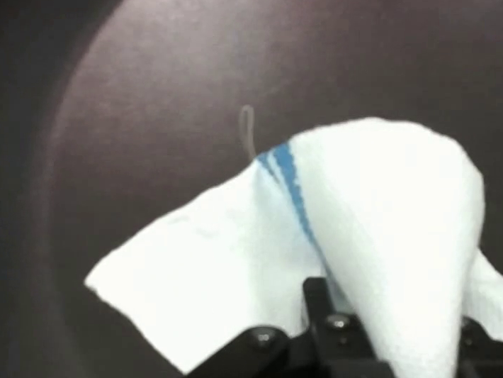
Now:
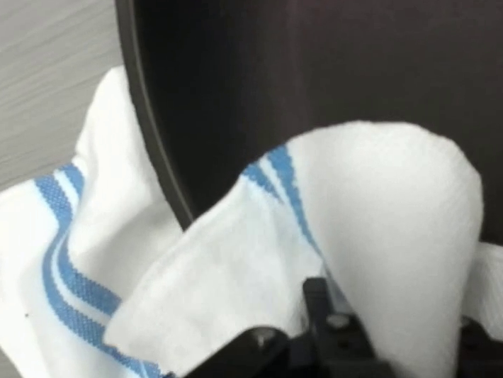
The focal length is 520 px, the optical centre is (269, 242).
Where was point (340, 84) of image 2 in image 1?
[113, 352]
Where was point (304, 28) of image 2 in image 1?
[68, 301]
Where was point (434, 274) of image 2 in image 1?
moved
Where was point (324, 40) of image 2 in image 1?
[90, 311]
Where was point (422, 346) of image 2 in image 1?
moved
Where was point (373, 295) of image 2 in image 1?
moved
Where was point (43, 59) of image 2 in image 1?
out of view
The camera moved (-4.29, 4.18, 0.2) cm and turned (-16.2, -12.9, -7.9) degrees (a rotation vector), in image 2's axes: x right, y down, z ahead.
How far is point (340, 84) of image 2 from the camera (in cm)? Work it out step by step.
In image 1: (113, 352)
Lens distortion: small
With the camera's turn undone = (113, 352) rotated by (16.2, 12.9, 7.9) degrees = (233, 188)
Disparity in x = 233 − 340 = -107 px
Pixels from centre = 233 − 269 = -36 px
Depth = (focal length × move right − pixels from centre × move ahead) ÷ disparity = (520 × (-4.29) − (-36) × 0.2) ÷ (-107) = (-2230.8 − (-7.2)) ÷ (-107) = -2223.6 ÷ (-107) = 20.8 cm
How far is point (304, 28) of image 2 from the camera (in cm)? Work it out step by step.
In image 1: (68, 301)
Lens distortion: small
With the camera's turn undone = (68, 301) rotated by (16.2, 12.9, 7.9) degrees = (196, 134)
Disparity in x = 196 − 304 = -108 px
Pixels from centre = 196 − 269 = -73 px
Depth = (focal length × move right − pixels from centre × move ahead) ÷ disparity = (520 × (-4.29) − (-73) × 0.2) ÷ (-108) = (-2230.8 − (-14.6)) ÷ (-108) = -2216.2 ÷ (-108) = 20.5 cm
